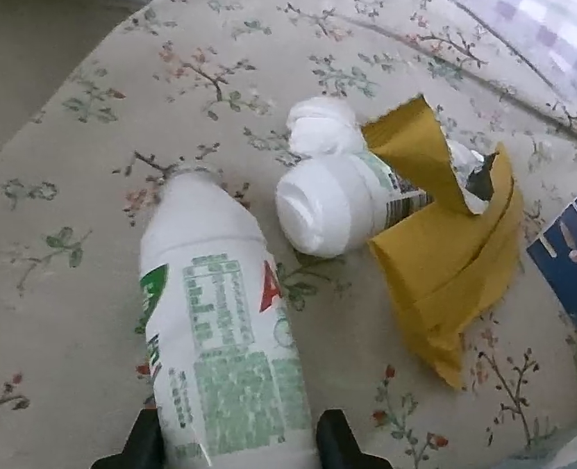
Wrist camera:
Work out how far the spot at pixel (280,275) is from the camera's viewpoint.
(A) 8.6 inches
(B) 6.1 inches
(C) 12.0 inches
(B) 6.1 inches
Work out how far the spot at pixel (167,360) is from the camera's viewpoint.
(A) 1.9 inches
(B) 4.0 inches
(B) 4.0 inches
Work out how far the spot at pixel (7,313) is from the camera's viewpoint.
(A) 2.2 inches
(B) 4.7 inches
(B) 4.7 inches
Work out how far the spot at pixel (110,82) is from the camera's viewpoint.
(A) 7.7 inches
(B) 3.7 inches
(A) 7.7 inches
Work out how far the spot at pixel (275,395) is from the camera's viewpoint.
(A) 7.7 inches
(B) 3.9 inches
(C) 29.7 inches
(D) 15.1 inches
(B) 3.9 inches
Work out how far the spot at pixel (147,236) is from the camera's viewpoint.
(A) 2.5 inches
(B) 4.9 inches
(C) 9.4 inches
(B) 4.9 inches
